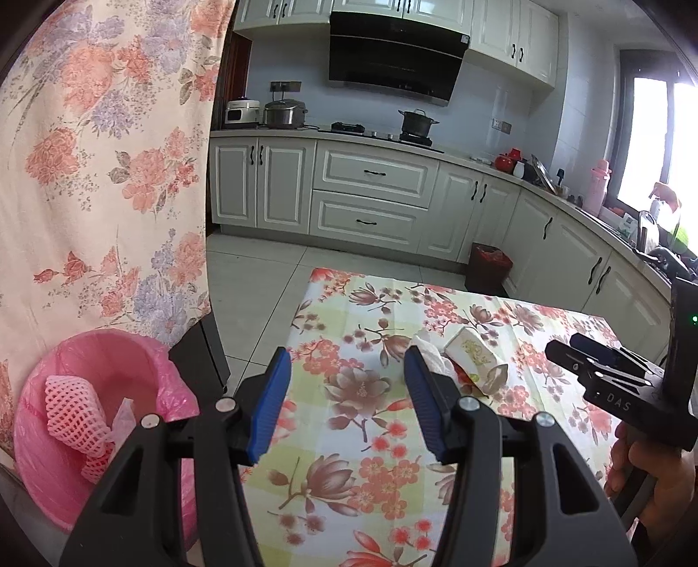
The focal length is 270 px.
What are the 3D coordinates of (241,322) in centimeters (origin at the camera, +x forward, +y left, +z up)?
(119.8, 50.1, -16.7)

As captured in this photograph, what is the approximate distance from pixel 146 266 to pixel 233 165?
4.723 ft

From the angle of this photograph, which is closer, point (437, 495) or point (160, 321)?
point (437, 495)

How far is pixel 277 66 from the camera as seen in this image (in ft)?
5.140

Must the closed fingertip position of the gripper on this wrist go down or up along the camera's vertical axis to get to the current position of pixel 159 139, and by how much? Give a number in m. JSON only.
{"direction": "up", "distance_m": 0.294}

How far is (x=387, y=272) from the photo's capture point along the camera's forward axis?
172.1 centimetres

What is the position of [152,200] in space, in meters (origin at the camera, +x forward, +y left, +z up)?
(0.368, 0.348, 0.154)

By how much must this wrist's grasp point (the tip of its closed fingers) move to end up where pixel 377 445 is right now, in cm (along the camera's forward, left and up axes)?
(11.6, -3.2, -13.2)

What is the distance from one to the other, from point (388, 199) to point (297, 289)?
0.777 m

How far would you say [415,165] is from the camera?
1446mm

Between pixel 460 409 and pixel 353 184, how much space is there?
162.7 centimetres

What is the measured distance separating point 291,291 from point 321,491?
128.2 cm

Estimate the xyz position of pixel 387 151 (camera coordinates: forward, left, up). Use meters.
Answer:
(1.425, -0.235, 0.791)

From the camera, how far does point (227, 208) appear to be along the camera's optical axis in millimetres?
1728

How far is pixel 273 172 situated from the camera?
5.120 feet

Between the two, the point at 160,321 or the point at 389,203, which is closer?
the point at 160,321

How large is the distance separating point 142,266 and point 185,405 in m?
0.331

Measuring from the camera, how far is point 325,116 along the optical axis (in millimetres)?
1768

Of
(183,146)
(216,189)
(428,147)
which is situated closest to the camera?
(183,146)

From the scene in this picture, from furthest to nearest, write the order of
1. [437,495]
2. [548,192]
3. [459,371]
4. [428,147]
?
[428,147]
[548,192]
[459,371]
[437,495]

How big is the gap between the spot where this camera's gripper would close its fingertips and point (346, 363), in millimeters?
214

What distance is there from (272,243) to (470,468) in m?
1.905

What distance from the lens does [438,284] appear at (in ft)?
5.566

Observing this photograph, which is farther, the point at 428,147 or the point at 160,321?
the point at 428,147

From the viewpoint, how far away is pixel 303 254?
176.2 cm

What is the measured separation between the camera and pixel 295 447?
235 mm

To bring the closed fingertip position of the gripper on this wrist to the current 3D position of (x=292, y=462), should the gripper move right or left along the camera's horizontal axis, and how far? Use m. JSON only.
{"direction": "left", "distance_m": 0.054}
